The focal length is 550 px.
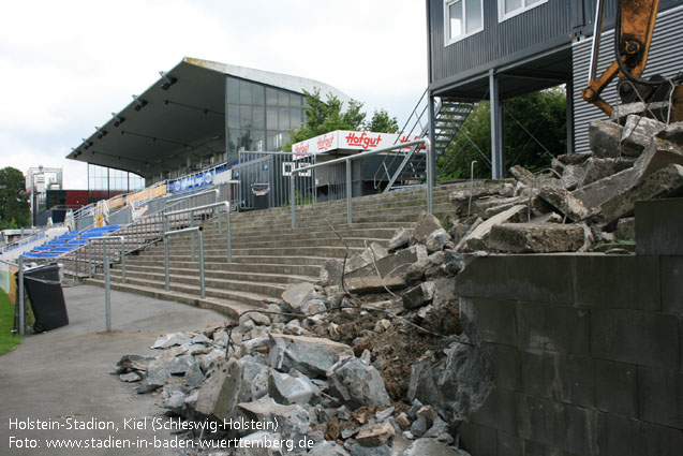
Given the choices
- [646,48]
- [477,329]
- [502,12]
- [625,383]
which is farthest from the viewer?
[502,12]

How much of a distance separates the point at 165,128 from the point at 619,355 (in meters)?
49.9

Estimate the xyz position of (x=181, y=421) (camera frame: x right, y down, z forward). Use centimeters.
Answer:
(-128, 154, 436)

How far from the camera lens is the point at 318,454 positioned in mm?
3658

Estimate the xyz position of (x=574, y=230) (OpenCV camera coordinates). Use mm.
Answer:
(1557, 14, 3646)

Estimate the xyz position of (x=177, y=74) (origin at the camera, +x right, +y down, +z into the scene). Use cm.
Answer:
(-1011, -945, 3359)

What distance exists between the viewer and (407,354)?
15.0 ft

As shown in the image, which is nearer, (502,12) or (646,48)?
(646,48)

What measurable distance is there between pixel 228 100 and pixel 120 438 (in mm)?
30968

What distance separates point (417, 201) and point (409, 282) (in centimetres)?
454

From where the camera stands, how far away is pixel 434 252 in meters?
5.79

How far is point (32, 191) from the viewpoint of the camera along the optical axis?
77.0 metres

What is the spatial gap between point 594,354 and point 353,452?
1703 millimetres

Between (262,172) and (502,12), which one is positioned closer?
(502,12)

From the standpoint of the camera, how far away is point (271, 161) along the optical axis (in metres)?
19.6

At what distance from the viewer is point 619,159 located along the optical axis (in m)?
4.79

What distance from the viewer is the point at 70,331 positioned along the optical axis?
26.1 feet

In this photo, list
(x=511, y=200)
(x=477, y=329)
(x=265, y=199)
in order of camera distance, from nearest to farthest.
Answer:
1. (x=477, y=329)
2. (x=511, y=200)
3. (x=265, y=199)

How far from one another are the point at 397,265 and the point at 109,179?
70897mm

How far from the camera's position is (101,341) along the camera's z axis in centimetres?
704

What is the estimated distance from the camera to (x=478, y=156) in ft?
78.9

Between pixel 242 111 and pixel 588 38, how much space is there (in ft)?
81.5

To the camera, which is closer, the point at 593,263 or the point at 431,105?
the point at 593,263
